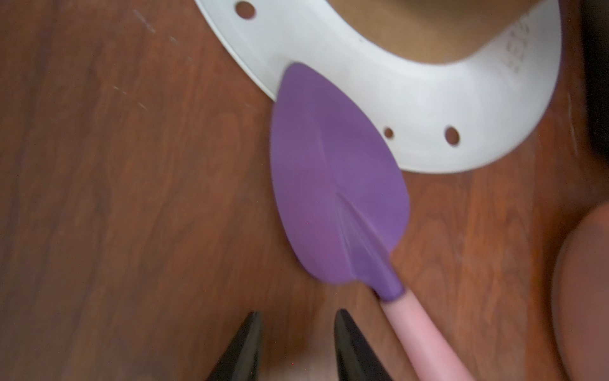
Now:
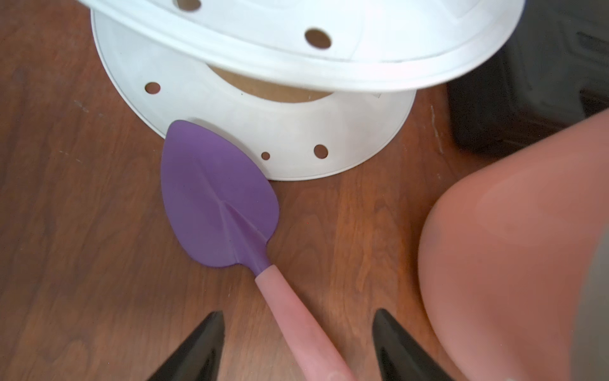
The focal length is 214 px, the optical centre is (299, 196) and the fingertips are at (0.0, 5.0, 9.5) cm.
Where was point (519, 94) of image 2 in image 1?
out of view
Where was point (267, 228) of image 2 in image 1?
[393, 233]
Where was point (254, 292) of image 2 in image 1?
[371, 319]
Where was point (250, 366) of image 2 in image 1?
out of view
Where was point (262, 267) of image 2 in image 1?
[397, 291]
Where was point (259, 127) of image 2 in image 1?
[381, 92]
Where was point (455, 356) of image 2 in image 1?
out of view
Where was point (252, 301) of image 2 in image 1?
[368, 330]
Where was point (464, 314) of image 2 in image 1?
out of view
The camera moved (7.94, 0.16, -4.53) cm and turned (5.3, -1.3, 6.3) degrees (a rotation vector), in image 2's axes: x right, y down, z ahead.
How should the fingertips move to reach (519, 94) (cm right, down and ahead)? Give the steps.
Same point in image 1: out of view, so can't triangulate
Estimated depth ≈ 16.2 cm
Right of the camera ≈ 16.7 cm
Down from the camera ≈ -7.2 cm
Offset = (right, down, depth) − fingertips = (16.7, -7.2, 16.2) − (0.0, 5.0, 9.5) = (16.7, -12.2, 6.7) cm
Between the fingers? no
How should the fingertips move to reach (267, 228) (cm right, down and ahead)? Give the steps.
Same point in image 1: (393, 233)
Lens distortion: small
With the camera's turn undone = (393, 233) rotated by (-5.3, 1.3, -6.3) degrees = (405, 243)
Shift in x = 405 − 267 = 138 px
Pixels from centre = 405 − 299 = 106 px
Depth = (focal length × move right − pixels from centre × move ahead) / shift = (214 × 7.94 − 106 × (-4.53)) / 138 = (1699.16 − (-480.18)) / 138 = 2179.34 / 138 = 15.8 cm
Right of the camera ≈ -2.4 cm
Down from the camera ≈ 2.2 cm
Offset = (right, down, depth) − fingertips = (-2.4, 2.2, 15.8) − (0.0, 5.0, 9.5) = (-2.4, -2.8, 6.3) cm
Between the fingers? no
